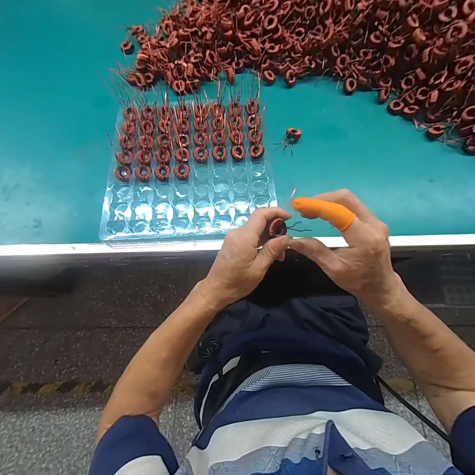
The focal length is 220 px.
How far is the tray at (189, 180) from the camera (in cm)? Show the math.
Edge pixels: (102, 204), (277, 204)
True span: about 31.4 cm
Span in the image = 277 - 102 = 175 px
Distance = focal length * true span / span in the image = 220 * 31.4 / 175 = 39.5 cm
